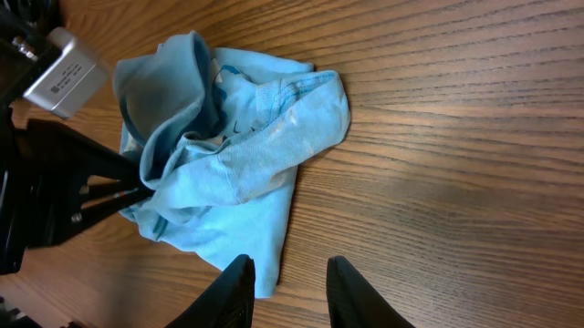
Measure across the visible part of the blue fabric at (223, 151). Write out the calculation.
Physical size ≈ 16.6 cm
Endpoints: (119, 104), (294, 183)
Apparent size = √((294 − 119)² + (183 − 104)²) = 192 px
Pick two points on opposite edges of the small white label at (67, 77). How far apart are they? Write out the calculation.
Physical size ≈ 2.1 cm
Endpoints: (53, 92), (81, 65)
Apparent size = √((81 − 53)² + (92 − 65)²) = 39 px
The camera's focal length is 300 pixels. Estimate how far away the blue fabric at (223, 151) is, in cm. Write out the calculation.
Depth = focal length × physical size / apparent size = 300 × 16.6 / 192 = 25.9 cm
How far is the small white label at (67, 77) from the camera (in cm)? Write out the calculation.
Depth = focal length × physical size / apparent size = 300 × 2.1 / 39 = 16.2 cm
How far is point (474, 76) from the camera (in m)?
0.189
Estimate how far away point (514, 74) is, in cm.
17.9
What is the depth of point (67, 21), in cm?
41.2
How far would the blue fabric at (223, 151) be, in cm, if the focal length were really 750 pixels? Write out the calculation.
Depth = focal length × physical size / apparent size = 750 × 16.6 / 192 = 64.8 cm
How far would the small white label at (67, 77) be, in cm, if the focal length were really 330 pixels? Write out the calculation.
Depth = focal length × physical size / apparent size = 330 × 2.1 / 39 = 17.8 cm
